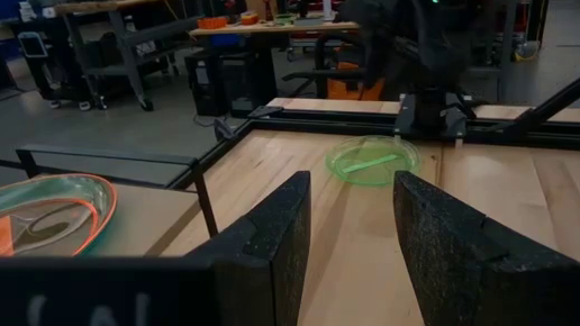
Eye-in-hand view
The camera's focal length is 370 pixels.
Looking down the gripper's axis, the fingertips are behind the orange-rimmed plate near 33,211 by 5.9 in.
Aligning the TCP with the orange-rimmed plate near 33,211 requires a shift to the left.
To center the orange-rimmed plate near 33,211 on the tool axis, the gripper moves 9.6 in left and 4.2 in down.
